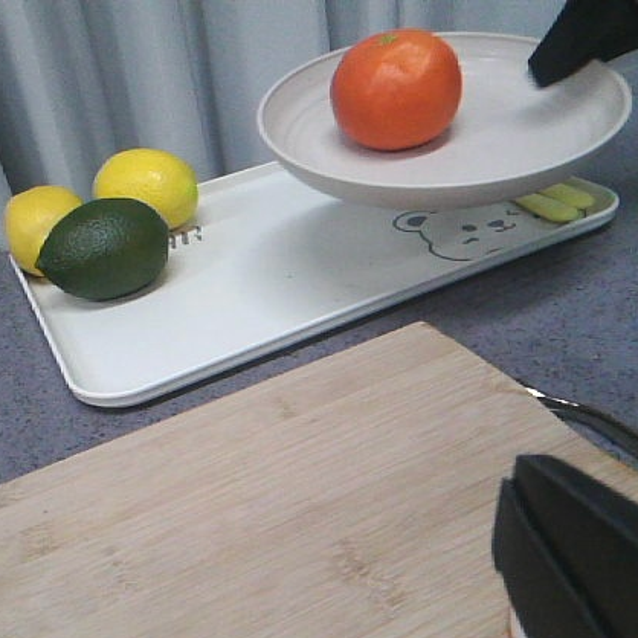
Relative to the plate seen at [518, 136], which way is the orange seen at [396, 84] in the photo: right or left?
[A] left
[B] right
-> [A]
The wooden cutting board seen at [263, 560] is staying where it is; to get the white bear tray seen at [281, 263] there, must it go farther from the camera or closer to it?
[A] farther
[B] closer
-> [B]
which direction does the white bear tray seen at [281, 263] need to be dragged to reach the plate seen at [518, 136], right or left?
[A] left
[B] right
-> [B]
The wooden cutting board seen at [263, 560] stays where it is. Does the orange seen at [396, 84] need to be moved left or right to reach it?
[A] right
[B] left
-> [B]
Relative to the plate seen at [518, 136], is the wooden cutting board seen at [263, 560] farther from or closer to the camera?
[A] farther
[B] closer
-> [B]
To get the orange seen at [396, 84] onto the wooden cutting board seen at [263, 560], is the required image direction down or up?
[A] up
[B] down
-> [B]
which way does the orange seen at [396, 84] move in the image to get to the white bear tray seen at [281, 263], up or down?
[A] up
[B] down
-> [B]
